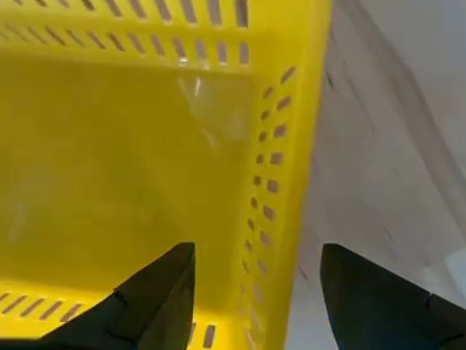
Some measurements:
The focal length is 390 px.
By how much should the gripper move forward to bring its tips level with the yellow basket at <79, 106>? 0.057 metres
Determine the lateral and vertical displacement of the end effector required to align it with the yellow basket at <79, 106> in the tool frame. 0.068 metres to the left; 0.036 metres up
